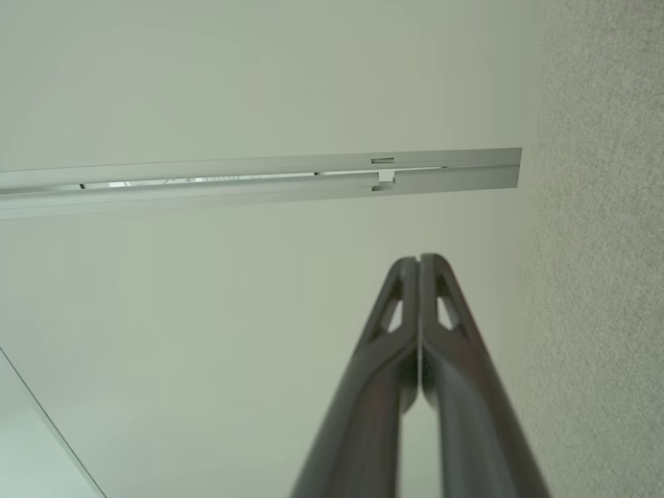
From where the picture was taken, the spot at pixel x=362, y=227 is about 0.816m away.
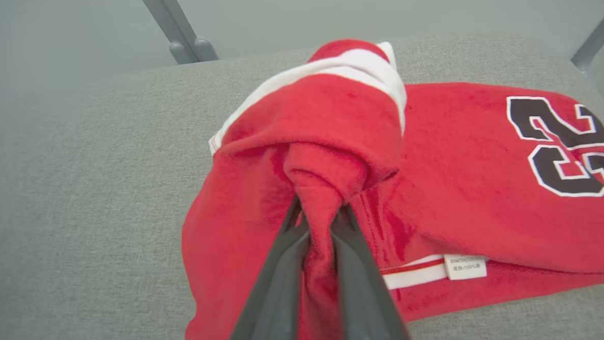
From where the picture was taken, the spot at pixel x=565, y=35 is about 0.528m away.
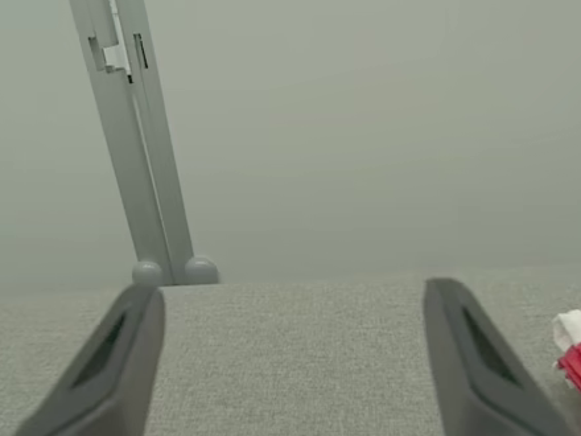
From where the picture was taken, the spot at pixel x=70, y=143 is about 0.735m away.
